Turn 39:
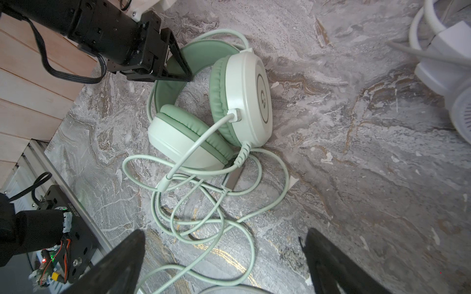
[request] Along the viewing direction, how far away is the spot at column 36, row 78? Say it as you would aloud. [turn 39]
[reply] Forty-four centimetres
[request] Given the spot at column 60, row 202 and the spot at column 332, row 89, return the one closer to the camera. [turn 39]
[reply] The spot at column 332, row 89
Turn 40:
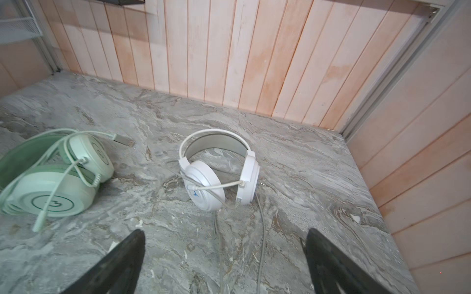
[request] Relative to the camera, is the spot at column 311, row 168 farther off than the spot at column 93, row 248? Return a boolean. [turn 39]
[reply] False
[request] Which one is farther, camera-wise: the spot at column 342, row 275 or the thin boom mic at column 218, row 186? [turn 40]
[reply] The thin boom mic at column 218, row 186
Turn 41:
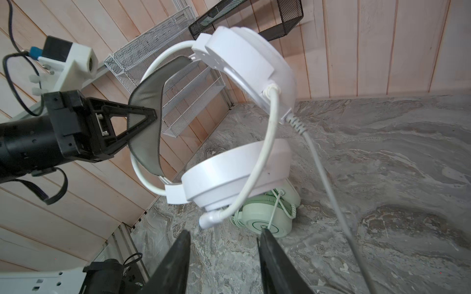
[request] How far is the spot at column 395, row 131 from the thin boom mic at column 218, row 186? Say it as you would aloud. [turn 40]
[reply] Fifty-three centimetres
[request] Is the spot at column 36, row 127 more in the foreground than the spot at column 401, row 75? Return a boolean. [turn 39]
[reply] False
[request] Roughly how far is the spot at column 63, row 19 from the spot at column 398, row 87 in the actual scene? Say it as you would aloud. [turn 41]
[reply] Ninety-nine centimetres
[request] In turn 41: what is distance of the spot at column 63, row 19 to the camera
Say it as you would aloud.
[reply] Forty-nine centimetres
